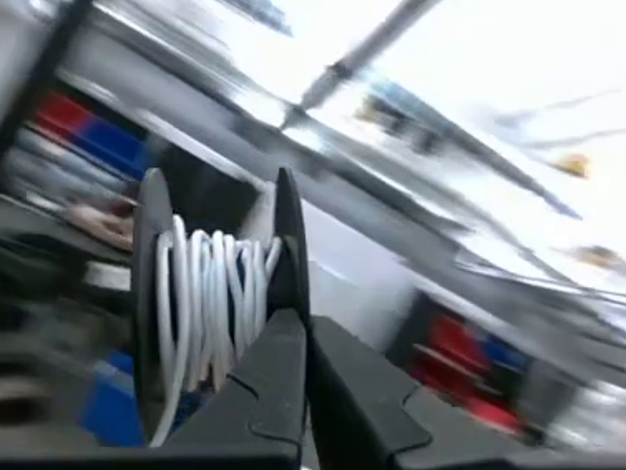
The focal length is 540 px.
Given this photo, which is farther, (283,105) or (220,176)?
(283,105)

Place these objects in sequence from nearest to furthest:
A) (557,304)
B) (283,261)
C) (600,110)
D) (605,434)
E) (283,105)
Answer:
(283,261) < (605,434) < (600,110) < (283,105) < (557,304)

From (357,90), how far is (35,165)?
2727 mm

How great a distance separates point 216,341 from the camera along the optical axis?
11.3cm

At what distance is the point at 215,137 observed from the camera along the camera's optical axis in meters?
4.702

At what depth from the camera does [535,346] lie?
5.102m

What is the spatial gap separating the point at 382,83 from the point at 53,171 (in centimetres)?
267.2

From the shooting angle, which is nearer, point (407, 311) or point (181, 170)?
point (181, 170)

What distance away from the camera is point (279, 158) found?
4846 millimetres

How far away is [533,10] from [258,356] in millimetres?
3652

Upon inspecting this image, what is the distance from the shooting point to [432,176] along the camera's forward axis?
4.856 metres

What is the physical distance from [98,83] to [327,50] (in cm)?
197.5

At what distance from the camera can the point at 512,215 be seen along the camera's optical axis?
16.134ft

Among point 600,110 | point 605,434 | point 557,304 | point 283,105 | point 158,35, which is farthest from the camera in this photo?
point 557,304

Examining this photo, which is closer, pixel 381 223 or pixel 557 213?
pixel 557 213

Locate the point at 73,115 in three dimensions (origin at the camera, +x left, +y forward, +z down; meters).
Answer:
(1.814, 3.907, -0.906)

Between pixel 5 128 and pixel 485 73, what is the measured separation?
3698mm

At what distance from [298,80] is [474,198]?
1857 mm

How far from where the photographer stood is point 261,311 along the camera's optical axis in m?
0.113

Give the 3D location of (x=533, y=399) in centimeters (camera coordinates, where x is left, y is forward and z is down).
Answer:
(-186.6, 478.8, 140.8)

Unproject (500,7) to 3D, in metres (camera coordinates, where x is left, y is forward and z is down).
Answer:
(-1.088, 3.311, -1.337)

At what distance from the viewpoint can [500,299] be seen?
5.286 m

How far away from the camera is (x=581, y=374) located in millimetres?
4985
